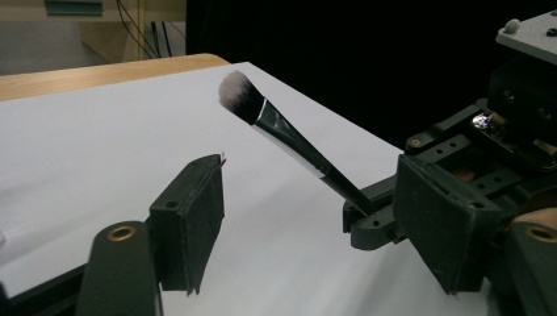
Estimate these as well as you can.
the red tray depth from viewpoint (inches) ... Red tray not visible
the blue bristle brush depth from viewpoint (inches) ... Blue bristle brush not found
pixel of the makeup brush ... (289,136)
